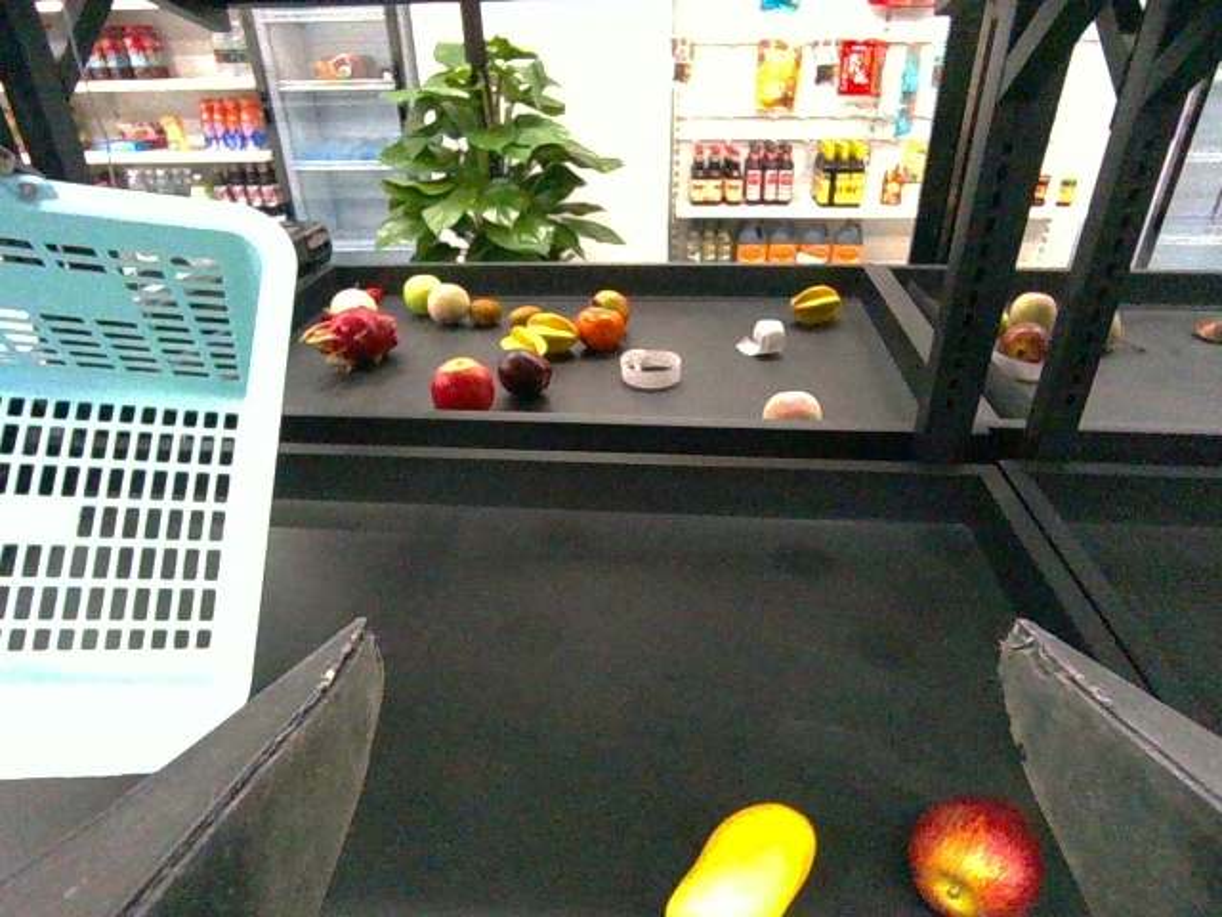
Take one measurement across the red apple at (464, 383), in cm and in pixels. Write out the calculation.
Real span ≈ 8.9 cm
Opposite edges: (432, 383), (493, 383)
Apparent span = 493 - 432 = 61 px
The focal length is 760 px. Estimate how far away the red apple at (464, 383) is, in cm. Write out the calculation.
Distance = focal length · real span / apparent span = 760 · 8.9 / 61 = 110.9 cm
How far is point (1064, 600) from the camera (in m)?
0.69
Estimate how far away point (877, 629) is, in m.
0.74
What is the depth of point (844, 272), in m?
1.57
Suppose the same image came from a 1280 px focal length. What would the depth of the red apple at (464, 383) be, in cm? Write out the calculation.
Distance = focal length · real span / apparent span = 1280 · 8.9 / 61 = 186.8 cm
